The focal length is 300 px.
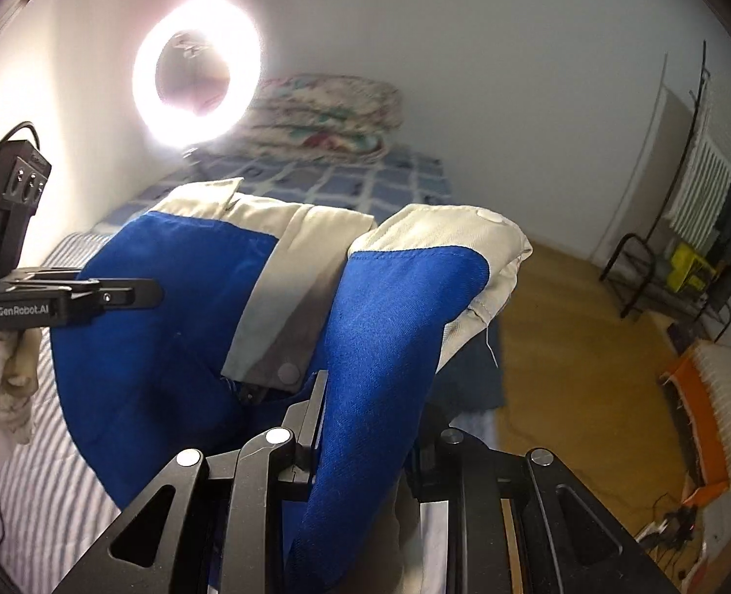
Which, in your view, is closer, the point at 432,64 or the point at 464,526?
the point at 464,526

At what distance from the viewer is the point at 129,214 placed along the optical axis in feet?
1.963

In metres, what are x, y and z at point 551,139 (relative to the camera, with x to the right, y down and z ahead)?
(1.015, -0.863, 1.242)

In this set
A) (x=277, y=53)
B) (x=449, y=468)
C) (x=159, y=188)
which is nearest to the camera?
(x=449, y=468)

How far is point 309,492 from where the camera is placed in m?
0.063

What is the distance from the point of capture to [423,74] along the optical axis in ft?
3.726

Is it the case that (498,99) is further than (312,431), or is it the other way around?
(498,99)

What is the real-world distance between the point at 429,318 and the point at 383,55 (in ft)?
5.021

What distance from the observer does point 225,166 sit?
840 millimetres

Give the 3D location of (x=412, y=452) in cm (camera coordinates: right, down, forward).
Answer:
(1.3, 4.3, 7.5)

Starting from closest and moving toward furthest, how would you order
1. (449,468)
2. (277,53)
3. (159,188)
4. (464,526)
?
(464,526), (449,468), (159,188), (277,53)

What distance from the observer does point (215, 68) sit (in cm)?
32.0

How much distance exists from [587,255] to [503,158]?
954mm

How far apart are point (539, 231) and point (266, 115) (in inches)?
63.50

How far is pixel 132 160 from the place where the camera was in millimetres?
628

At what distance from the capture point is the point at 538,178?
139.3 centimetres

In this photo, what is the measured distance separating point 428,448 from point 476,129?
1.601 m

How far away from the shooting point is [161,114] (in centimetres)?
35.6

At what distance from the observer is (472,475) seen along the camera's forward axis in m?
0.060

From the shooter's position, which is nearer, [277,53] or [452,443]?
[452,443]

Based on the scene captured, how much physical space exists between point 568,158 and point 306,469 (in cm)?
188.2

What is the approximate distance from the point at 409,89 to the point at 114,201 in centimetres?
132.3

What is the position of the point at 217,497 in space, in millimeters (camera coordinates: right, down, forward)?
(-38, 52, 58)
